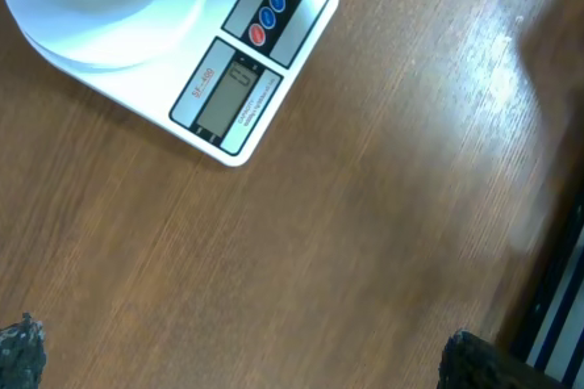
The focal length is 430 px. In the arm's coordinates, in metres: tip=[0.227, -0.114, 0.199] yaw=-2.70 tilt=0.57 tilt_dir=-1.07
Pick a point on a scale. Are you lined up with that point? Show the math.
Scale: at (236, 82)
Spot straight below the gripper: (257, 280)
Error right in the picture ≈ -0.016 m
Error up in the picture ≈ 0.138 m
Picture right, in the arm's axes = (cos(yaw), sin(yaw)) = (cos(-2.70), sin(-2.70)) = (-0.904, -0.427)
Picture up, in the arm's axes = (-sin(yaw), cos(yaw)) = (0.427, -0.904)
Move = error right × picture right + error up × picture up = -0.016 × (-0.904, -0.427) + 0.138 × (0.427, -0.904) = (0.073, -0.118) m
New position = tip + move = (0.227, -0.114) + (0.073, -0.118) = (0.300, -0.232) m
Length of the move = √(0.073² + (-0.118)²) = 0.139 m
Lined up (within 0.02 m)? 0.139 ≥ 0.02, so no
